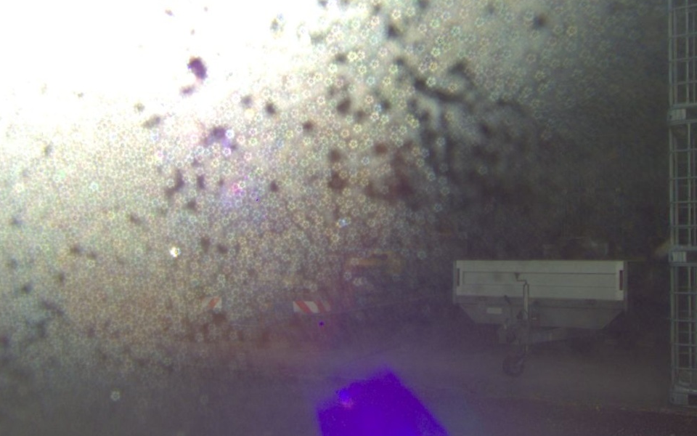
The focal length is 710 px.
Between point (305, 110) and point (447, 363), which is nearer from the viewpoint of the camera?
point (447, 363)

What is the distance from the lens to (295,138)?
21210 millimetres

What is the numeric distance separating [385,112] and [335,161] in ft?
18.7

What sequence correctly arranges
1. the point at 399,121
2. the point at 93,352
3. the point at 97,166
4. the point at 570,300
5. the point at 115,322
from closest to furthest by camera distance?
1. the point at 570,300
2. the point at 93,352
3. the point at 115,322
4. the point at 399,121
5. the point at 97,166

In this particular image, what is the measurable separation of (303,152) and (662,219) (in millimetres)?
10550

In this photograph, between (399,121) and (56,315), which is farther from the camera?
(399,121)

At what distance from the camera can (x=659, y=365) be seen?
839cm

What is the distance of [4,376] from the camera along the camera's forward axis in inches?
301

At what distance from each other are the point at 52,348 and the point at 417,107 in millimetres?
11051

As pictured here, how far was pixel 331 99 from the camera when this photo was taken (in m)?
17.4

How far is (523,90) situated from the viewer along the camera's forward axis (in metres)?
15.8

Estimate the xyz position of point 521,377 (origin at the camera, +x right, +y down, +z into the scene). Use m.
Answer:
(1.76, 1.57, 7.46)

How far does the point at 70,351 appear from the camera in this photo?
9.20 m

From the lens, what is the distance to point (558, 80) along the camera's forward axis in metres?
15.3

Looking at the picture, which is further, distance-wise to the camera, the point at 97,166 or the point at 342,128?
the point at 97,166

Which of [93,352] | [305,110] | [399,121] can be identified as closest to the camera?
[93,352]

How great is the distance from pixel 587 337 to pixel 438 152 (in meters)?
14.1

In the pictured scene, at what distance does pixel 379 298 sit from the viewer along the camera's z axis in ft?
33.5

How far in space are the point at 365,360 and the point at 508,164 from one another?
14.0 metres

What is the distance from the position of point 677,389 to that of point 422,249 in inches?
200

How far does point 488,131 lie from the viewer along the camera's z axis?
20.1m

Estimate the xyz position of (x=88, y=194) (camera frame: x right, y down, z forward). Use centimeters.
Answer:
(-1090, -98, 2907)

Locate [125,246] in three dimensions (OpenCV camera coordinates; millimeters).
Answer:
(-3490, 426, 10839)
